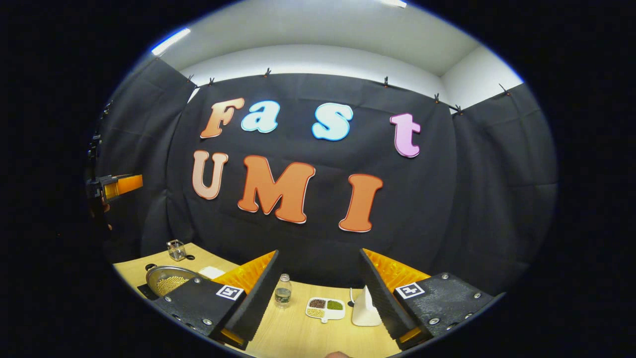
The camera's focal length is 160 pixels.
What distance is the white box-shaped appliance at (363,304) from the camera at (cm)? 42.5 centimetres.
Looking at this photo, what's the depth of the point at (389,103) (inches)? 26.5 inches.
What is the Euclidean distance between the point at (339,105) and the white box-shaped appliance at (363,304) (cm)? 98.1 centimetres.
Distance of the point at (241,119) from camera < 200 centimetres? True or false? True.
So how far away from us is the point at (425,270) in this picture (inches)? 25.6 inches.
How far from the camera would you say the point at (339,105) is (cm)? 70.2 centimetres.
